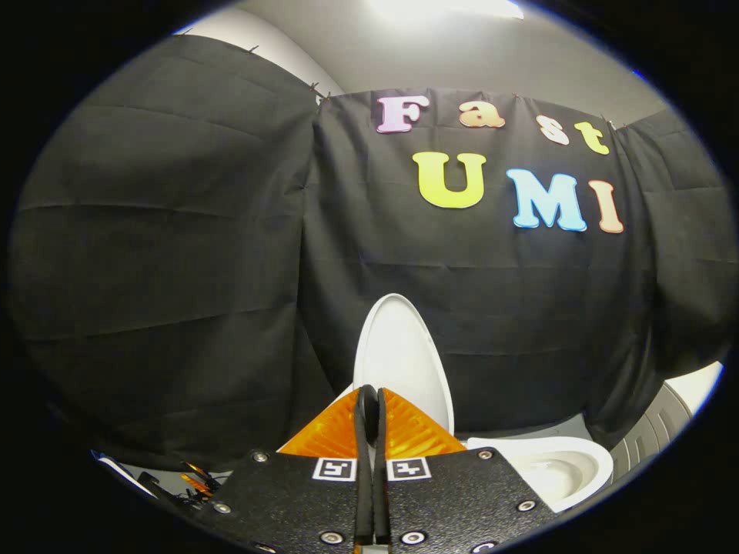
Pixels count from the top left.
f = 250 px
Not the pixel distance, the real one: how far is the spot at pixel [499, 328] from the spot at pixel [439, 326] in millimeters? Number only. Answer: 252
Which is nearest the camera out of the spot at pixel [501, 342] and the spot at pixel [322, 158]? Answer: spot at pixel [501, 342]
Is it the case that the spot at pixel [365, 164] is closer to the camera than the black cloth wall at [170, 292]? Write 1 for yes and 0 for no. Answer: 0
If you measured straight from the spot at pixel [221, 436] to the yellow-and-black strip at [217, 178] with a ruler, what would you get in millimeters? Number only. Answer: not visible
